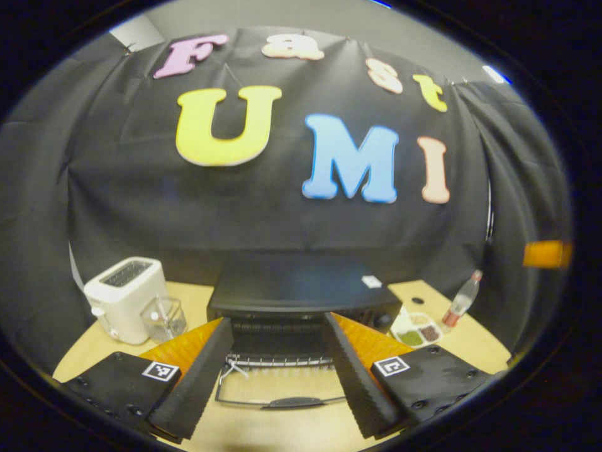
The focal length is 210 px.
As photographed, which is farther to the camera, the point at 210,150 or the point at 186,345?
the point at 210,150

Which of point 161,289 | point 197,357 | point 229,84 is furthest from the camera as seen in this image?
point 229,84

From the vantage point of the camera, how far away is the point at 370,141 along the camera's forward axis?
638 mm

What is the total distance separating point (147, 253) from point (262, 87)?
2.540 ft

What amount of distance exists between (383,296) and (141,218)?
0.717 metres

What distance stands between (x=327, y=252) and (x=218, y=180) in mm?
434

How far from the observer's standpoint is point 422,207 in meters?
0.719

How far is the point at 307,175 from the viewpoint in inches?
23.99

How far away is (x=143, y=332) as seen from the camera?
28.5 cm

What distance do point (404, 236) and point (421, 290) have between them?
0.260 metres

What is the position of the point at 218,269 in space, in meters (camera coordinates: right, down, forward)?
(-0.271, 0.167, 0.614)

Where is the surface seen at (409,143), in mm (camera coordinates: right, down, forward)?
(455, -373, 672)

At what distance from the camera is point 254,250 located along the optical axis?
2.024ft

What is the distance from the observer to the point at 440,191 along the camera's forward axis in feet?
2.393

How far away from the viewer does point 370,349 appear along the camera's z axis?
89 mm

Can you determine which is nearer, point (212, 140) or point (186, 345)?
point (186, 345)

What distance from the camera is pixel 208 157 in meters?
0.525
